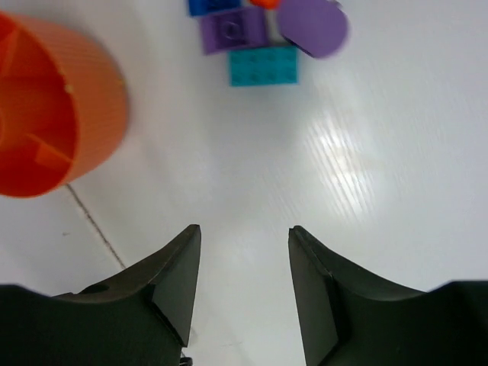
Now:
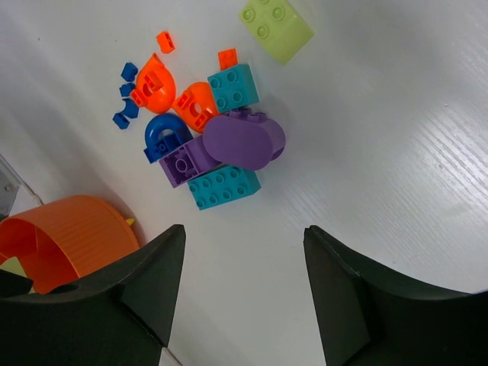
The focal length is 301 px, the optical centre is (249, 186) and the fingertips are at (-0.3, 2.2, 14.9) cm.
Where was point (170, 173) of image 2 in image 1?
[212, 34]
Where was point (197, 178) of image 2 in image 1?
[245, 50]
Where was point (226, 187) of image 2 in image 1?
[275, 68]
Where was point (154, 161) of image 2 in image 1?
[197, 14]
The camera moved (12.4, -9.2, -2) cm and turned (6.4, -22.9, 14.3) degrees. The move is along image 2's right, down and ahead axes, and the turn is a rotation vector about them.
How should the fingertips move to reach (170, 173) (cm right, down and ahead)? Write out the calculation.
In image 1: (212, 34)
Lens distortion: small
Without the rotation = (212, 34) rotated by (-6.4, 22.9, -14.3) degrees = (301, 71)
Disparity in x = 301 − 170 = 131 px
Pixels from centre = 301 − 249 = 52 px
Depth = (focal length × move right − pixels from centre × move ahead) / disparity = (301 × 12.4 − 52 × (-2)) / 131 = (3732.4 − (-104)) / 131 = 3836.4 / 131 = 29.3 cm
Right of the camera = (x − centre x) × depth / focal length = (170 − 249) × 29.3 / 301 = -7.7 cm
Down from the camera = (y − centre y) × depth / focal length = (173 − 186) × 29.3 / 301 = -1.3 cm
Offset = (right, down, depth) − fingertips = (-7.7, -1.3, 29.3) − (-0.3, 2.2, 14.9) = (-7.4, -3.5, 14.4) cm
Between the fingers? no
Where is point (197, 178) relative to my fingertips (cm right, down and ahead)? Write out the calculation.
In image 1: (245, 50)
Lens distortion: small
Without the rotation = (245, 50) rotated by (-6.4, 22.9, -14.3) degrees = (336, 73)
Disparity in x = 336 − 197 = 139 px
Pixels from centre = 336 − 249 = 87 px
Depth = (focal length × move right − pixels from centre × move ahead) / disparity = (301 × 12.4 − 87 × (-2)) / 139 = (3732.4 − (-174)) / 139 = 3906.4 / 139 = 28.1 cm
Right of the camera = (x − centre x) × depth / focal length = (197 − 249) × 28.1 / 301 = -4.9 cm
Down from the camera = (y − centre y) × depth / focal length = (178 − 186) × 28.1 / 301 = -0.7 cm
Offset = (right, down, depth) − fingertips = (-4.9, -0.7, 28.1) − (-0.3, 2.2, 14.9) = (-4.6, -2.9, 13.2) cm
Between the fingers? no
